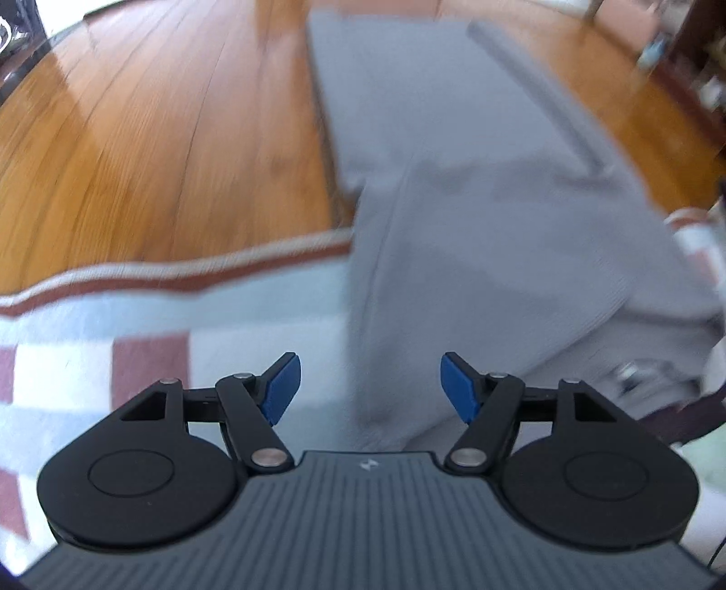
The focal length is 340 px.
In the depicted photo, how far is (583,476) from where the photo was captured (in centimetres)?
5.1

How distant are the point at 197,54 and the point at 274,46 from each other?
13.3cm

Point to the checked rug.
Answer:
(150, 359)

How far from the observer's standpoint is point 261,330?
0.740ft

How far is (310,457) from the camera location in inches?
2.49

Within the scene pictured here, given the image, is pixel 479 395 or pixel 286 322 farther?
pixel 286 322

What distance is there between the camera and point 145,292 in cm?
22.8

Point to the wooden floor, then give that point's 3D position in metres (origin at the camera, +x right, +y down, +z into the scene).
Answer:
(159,136), at (-0.236, -0.181, 0.307)

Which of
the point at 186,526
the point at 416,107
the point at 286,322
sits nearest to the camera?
the point at 186,526

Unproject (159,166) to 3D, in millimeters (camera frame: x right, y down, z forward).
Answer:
(-213, -133, 288)

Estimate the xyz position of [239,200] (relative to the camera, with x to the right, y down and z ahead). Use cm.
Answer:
(-11.0, -8.2, 27.5)

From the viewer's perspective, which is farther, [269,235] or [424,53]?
[424,53]

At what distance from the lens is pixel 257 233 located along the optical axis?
10.25 inches

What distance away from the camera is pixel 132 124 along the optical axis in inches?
12.43

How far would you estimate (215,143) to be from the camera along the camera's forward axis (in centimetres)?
30.5

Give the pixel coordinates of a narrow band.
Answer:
[540, 91]

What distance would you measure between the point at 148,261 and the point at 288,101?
0.781 feet

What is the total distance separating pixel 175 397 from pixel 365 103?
354mm

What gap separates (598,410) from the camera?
7.3 centimetres

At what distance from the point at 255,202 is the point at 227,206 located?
0.084 feet
